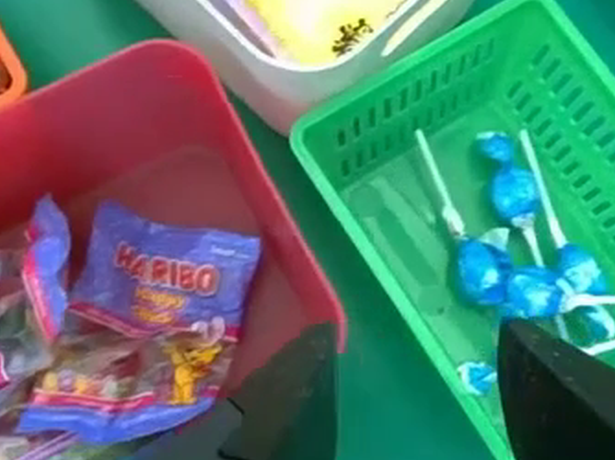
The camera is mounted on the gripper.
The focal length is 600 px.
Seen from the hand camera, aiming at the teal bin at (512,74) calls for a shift up.
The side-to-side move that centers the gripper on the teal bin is 5.4 centimeters right.
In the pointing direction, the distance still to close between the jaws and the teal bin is 16.6 centimeters.
